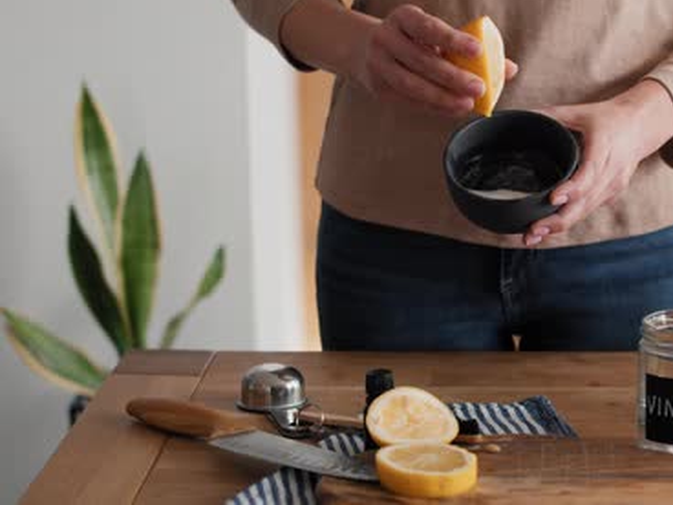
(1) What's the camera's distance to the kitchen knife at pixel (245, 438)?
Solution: approx. 192.4 cm
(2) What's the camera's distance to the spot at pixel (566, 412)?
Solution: approx. 202.8 cm
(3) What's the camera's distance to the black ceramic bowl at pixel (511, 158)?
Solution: approx. 200.9 cm
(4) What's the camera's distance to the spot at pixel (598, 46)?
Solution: approx. 220.2 cm
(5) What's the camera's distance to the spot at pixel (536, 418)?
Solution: approx. 199.5 cm
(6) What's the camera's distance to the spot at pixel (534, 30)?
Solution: approx. 218.9 cm
